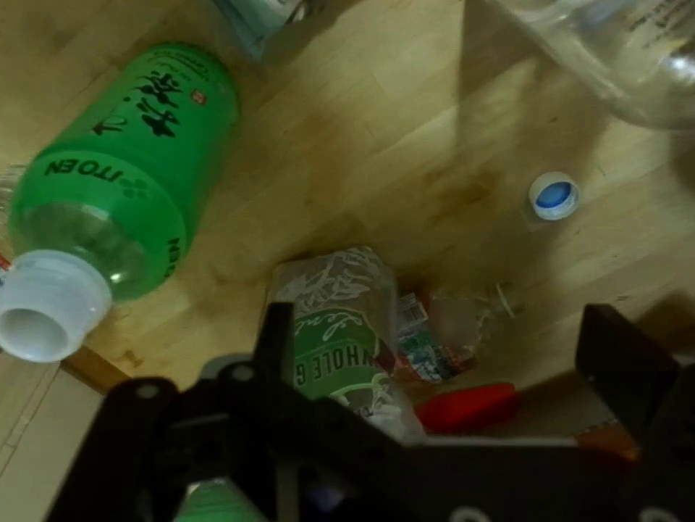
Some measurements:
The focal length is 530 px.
[request] What's the z-distance of the white cap at (x=554, y=195) from the camera in inches? Leave out the unit.
[reply] 14.4
[request] depth of the green bottle at (x=135, y=160)
In inches, please. Leave out the unit.
[reply] 7.5
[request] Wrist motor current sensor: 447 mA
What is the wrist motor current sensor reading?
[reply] The wrist motor current sensor reads 447 mA.
[request] please estimate depth for the point at (x=137, y=127)
In inches, please. Leave out the unit.
[reply] 8.1
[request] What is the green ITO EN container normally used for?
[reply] holding a drink
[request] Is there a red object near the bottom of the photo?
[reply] Yes, there is a red object near the bottom.
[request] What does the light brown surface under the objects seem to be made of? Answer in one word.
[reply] wood
